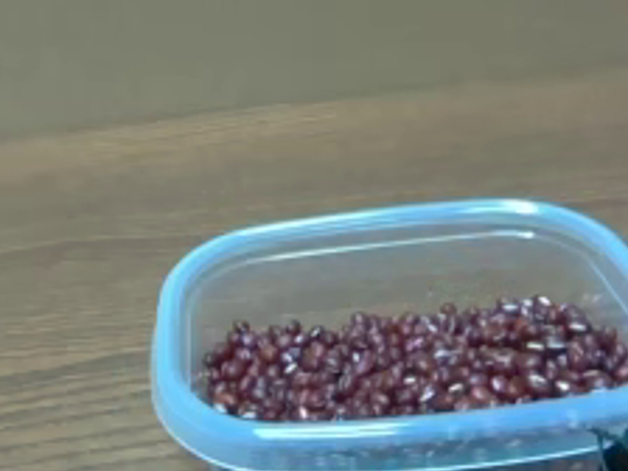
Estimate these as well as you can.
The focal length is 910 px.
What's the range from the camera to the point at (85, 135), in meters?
Around 0.611 m.
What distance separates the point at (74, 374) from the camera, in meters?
Around 0.398 m.
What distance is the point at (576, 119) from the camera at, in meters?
Around 0.580 m.
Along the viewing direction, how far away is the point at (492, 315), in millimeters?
Around 345 mm.
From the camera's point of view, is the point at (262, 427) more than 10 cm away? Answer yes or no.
Yes.
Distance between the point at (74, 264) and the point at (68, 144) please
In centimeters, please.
Around 15.7 cm.
